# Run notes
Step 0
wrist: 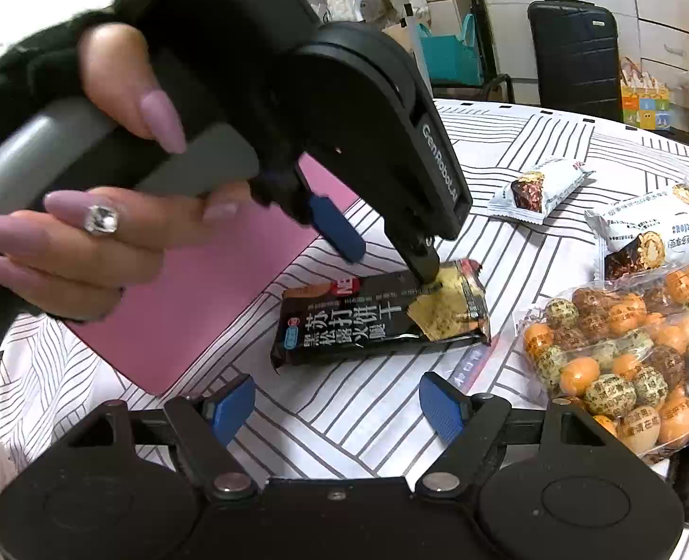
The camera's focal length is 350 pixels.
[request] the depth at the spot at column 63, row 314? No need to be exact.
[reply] The depth is 9 cm.
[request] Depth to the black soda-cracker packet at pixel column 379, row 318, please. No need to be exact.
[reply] That's 18 cm.
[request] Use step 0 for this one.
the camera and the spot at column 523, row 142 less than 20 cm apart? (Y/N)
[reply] N
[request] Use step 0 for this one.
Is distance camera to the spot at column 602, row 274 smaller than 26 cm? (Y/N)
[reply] Y
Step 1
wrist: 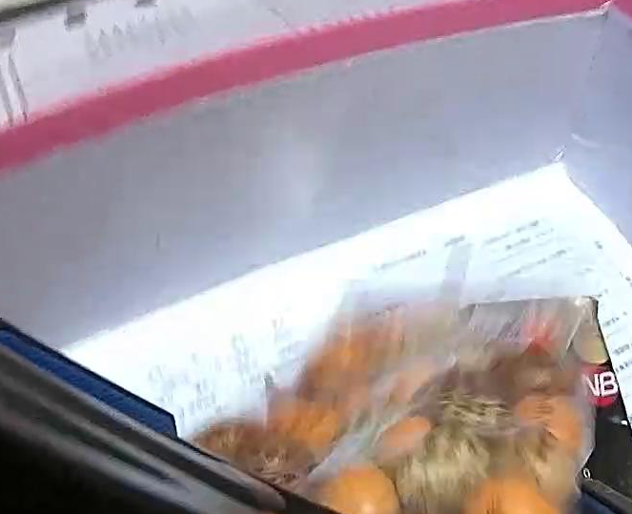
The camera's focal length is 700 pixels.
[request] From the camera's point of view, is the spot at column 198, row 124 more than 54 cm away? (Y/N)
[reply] N
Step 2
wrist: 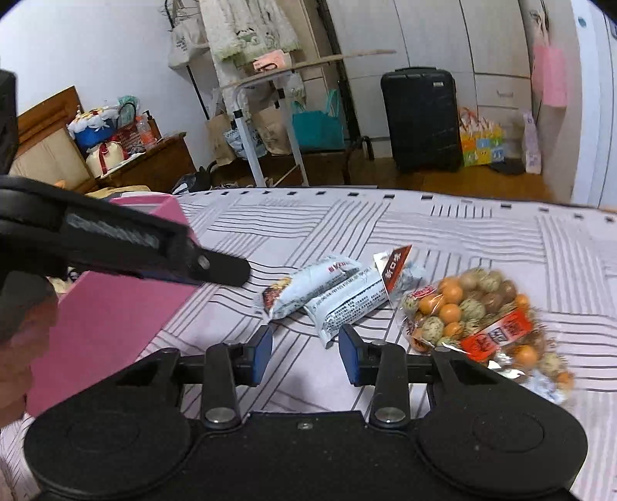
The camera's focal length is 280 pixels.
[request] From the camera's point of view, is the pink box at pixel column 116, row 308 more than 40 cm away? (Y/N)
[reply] N
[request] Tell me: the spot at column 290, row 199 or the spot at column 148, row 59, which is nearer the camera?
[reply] The spot at column 290, row 199, by the look of it.
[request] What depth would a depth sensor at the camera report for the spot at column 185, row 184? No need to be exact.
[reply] About 112 cm.
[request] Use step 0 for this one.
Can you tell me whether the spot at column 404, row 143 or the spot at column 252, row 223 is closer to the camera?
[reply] the spot at column 404, row 143
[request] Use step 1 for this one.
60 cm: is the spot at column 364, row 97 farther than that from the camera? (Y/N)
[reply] N
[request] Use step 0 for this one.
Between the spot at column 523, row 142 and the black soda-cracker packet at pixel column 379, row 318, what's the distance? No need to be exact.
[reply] Around 25 cm.
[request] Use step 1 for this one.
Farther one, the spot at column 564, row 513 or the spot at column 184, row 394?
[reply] It would be the spot at column 184, row 394.
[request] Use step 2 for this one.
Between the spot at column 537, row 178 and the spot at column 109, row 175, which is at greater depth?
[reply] That's the spot at column 537, row 178.
